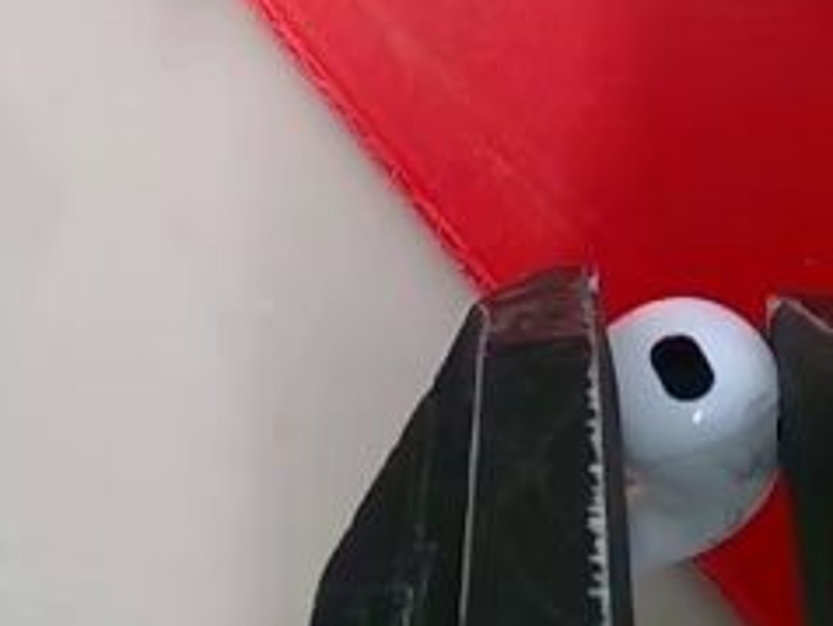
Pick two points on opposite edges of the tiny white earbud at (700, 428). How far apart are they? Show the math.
Real size ≈ 1.9 cm
Opposite edges: (685, 300), (714, 543)
Size in pixels = √((714 − 685)² + (543 − 300)²) = 245 px
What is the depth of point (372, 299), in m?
0.14
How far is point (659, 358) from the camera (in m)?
0.10
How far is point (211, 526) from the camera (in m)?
0.15
